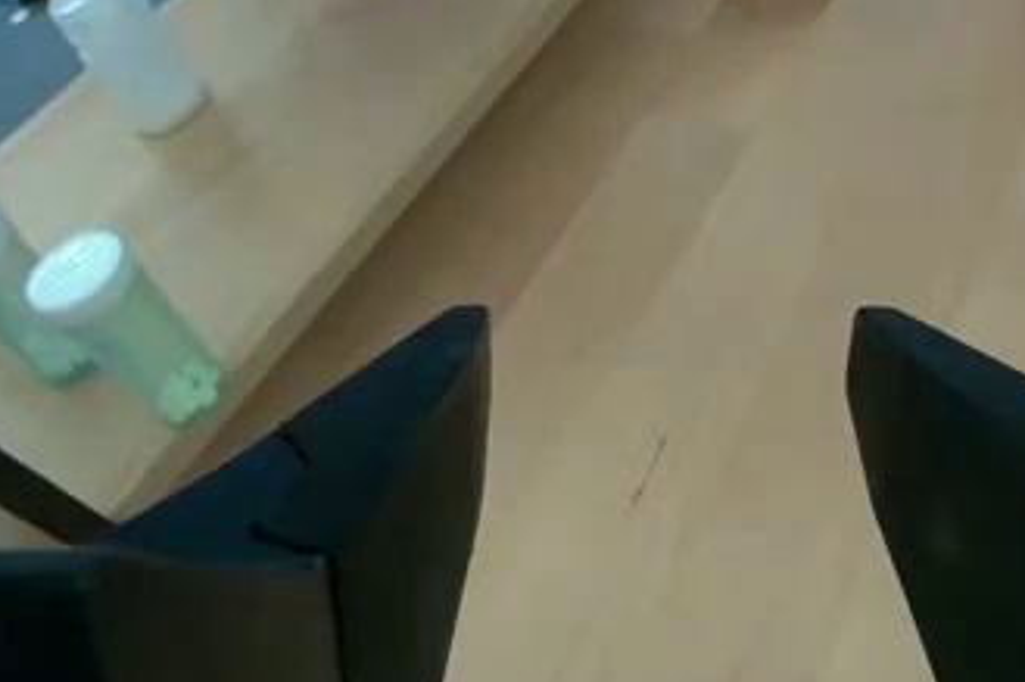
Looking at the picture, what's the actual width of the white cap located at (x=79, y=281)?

2.7 centimetres.

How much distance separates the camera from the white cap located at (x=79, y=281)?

25.9 centimetres.

